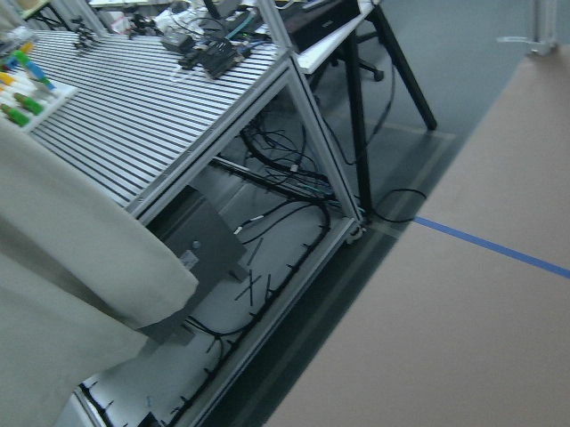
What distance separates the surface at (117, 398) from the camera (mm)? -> ~1451 mm
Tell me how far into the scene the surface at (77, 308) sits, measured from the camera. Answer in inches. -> ~32.0 in
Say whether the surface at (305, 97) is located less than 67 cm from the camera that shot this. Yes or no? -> No
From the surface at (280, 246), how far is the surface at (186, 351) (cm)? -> ~50.6 cm
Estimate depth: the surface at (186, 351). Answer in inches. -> ~57.0 in
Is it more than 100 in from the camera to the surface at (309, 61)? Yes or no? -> No
